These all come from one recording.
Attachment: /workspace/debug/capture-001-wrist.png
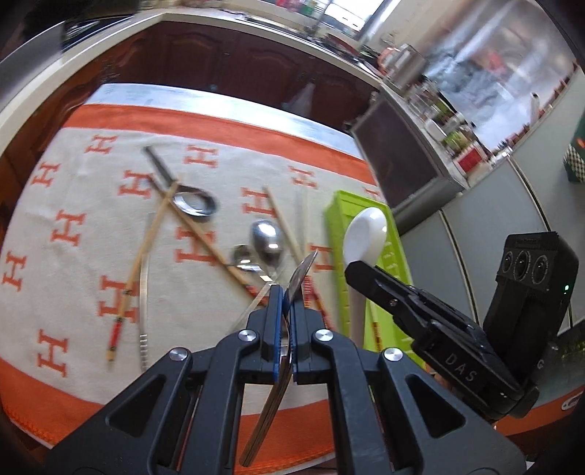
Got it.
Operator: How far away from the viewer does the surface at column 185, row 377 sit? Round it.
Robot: 0.06 metres
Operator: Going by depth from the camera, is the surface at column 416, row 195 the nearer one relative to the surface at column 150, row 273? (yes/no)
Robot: no
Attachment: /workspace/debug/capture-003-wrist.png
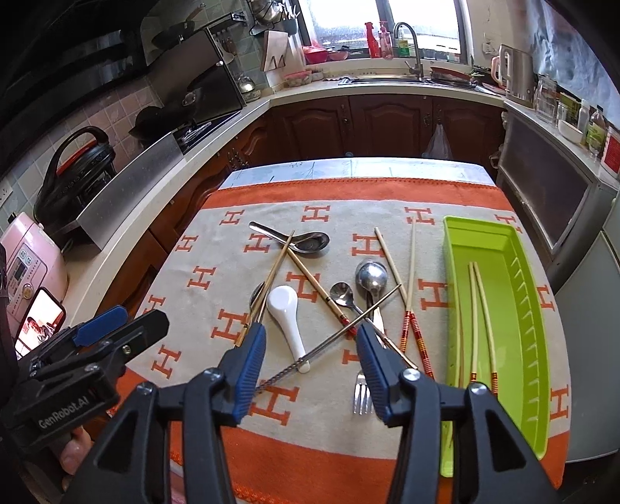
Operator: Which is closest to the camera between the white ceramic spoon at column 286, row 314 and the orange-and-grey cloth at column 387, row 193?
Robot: the white ceramic spoon
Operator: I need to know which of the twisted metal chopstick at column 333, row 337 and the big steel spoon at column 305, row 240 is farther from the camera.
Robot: the big steel spoon
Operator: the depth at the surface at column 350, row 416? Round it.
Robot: 0.20 metres
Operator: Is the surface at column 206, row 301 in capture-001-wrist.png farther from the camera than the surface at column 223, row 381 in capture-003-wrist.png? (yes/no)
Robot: yes
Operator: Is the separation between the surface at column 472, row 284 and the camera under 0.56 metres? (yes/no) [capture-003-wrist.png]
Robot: yes
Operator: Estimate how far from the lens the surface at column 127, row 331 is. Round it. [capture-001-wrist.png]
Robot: 0.16 metres
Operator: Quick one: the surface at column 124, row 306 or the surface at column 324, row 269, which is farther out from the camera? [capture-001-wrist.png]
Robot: the surface at column 324, row 269
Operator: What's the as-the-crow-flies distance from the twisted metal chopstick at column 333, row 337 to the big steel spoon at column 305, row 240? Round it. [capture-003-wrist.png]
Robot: 0.16 metres
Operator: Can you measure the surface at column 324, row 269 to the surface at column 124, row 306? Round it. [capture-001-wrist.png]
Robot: 0.25 metres
